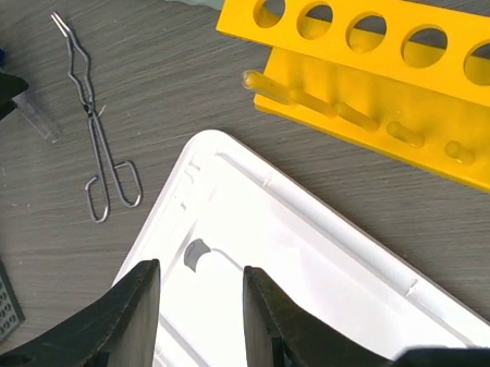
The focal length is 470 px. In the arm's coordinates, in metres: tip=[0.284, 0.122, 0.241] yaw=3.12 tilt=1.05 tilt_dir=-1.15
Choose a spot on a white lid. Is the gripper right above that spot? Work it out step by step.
White lid: at (232, 207)
Where the gripper would land: (385, 250)
Gap right in the picture ≈ -0.130 m
Gap up in the picture ≈ 0.031 m
Picture right, in the arm's axes = (cos(yaw), sin(yaw)) = (cos(3.12), sin(3.12)) = (-1.000, 0.022)
Picture up, in the arm's axes = (-sin(yaw), cos(yaw)) = (-0.022, -1.000)
Move = gap right × picture right + gap up × picture up = -0.130 × (-1.000, 0.022) + 0.031 × (-0.022, -1.000) = (0.129, -0.034) m
New position = tip + move = (0.284, 0.122) + (0.129, -0.034) = (0.413, 0.088) m
Length of the move = √(0.129² + (-0.034)²) = 0.133 m
Lined up (within 0.02 m)? 0.133 ≥ 0.02, so no
